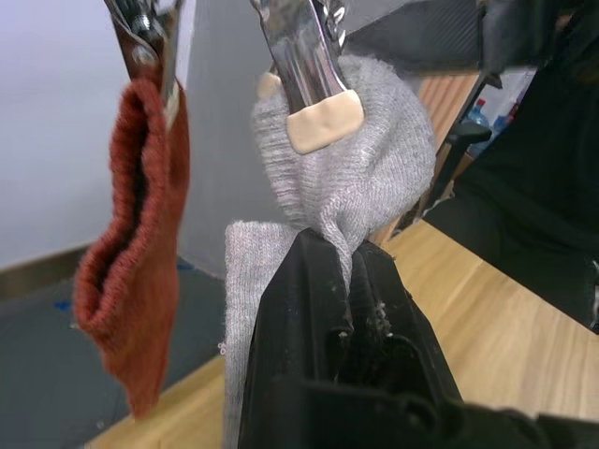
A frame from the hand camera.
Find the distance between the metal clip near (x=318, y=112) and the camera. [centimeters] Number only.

9.7

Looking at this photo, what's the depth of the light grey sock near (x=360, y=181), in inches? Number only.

3.5

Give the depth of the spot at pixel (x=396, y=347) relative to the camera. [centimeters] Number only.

6.1

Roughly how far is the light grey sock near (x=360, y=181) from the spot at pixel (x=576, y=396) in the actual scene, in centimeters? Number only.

32.9

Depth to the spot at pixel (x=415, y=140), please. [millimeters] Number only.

100

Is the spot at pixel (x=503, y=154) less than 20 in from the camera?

Nope

